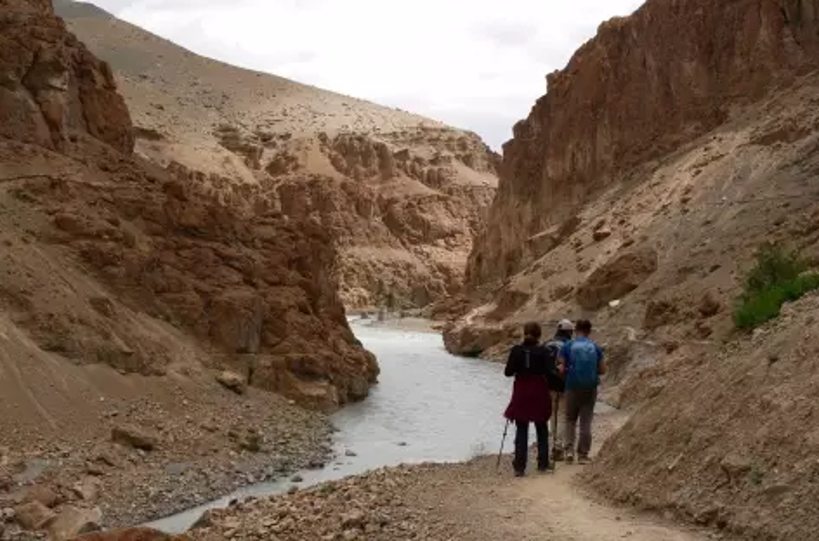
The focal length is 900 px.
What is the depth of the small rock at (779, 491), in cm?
653.9
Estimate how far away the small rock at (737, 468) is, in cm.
706.6
